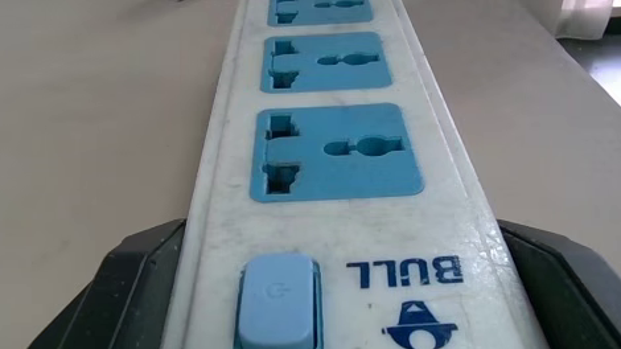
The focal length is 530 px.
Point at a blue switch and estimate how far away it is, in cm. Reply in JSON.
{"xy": [278, 331], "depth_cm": 6.8}
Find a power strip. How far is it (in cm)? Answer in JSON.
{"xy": [342, 234], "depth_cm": 8.6}
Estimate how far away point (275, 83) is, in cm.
13.6
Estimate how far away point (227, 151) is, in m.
0.109
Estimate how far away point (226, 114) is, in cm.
12.2
